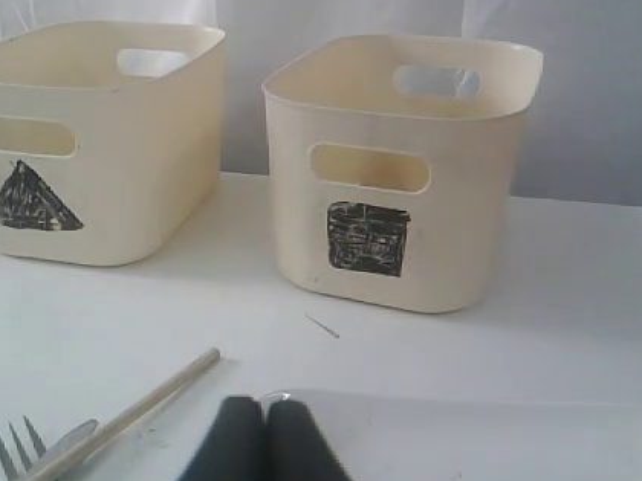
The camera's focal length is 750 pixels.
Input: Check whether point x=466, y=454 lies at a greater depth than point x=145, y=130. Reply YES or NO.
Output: NO
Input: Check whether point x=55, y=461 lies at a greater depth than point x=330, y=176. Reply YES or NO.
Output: NO
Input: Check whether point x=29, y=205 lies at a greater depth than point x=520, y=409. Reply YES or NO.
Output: YES
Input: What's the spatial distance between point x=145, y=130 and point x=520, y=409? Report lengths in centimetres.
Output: about 30.5 cm
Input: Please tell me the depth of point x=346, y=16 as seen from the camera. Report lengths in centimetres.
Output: about 74.6 cm
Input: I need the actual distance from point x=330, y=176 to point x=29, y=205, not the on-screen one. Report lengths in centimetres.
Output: about 23.3 cm
